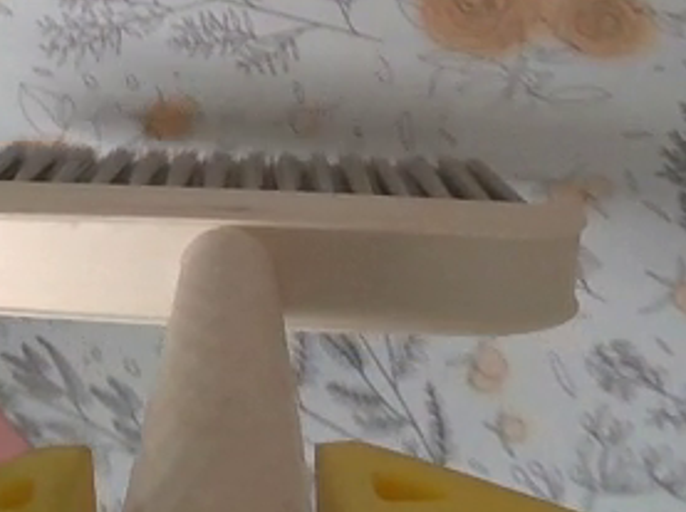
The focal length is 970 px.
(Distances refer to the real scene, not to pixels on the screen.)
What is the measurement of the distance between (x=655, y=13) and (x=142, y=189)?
0.722 feet

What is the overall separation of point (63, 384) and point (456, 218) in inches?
6.66

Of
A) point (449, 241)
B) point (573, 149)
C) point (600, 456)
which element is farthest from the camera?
point (573, 149)

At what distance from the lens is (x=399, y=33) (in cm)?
34.7

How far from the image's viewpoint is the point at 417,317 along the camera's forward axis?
0.681ft

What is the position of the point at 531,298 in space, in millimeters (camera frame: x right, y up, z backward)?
(38, -8, -212)

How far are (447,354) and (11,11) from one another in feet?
0.662

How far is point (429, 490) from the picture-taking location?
8.5 cm

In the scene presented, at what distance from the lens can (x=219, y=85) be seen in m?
0.343

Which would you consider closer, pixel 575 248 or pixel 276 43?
pixel 575 248

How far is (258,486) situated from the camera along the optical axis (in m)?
0.096

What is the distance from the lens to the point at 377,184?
0.795 ft

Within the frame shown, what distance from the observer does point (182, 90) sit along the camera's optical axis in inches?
13.47

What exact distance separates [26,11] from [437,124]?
0.159m

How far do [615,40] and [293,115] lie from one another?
4.51 inches

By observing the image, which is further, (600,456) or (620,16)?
(620,16)

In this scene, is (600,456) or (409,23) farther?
(409,23)

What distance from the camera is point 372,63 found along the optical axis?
0.345 m

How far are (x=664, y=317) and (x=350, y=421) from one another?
0.104 m

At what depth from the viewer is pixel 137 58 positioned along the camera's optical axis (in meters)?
0.345

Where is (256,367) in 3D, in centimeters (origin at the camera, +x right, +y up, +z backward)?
(-1.1, -1.4, -12.6)

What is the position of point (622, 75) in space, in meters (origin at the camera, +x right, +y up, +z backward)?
(0.095, 0.063, -0.344)

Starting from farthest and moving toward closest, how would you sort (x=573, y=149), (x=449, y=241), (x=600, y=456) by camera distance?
(x=573, y=149) > (x=600, y=456) > (x=449, y=241)
